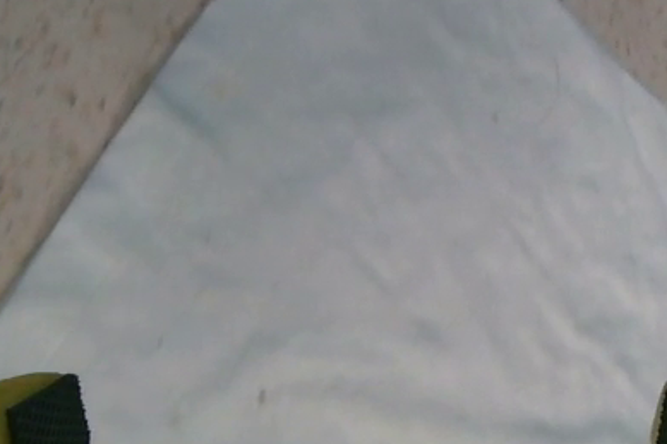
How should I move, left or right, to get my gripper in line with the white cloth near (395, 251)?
Right
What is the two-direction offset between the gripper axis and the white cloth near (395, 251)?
Right 1.1 cm, down 6.1 cm
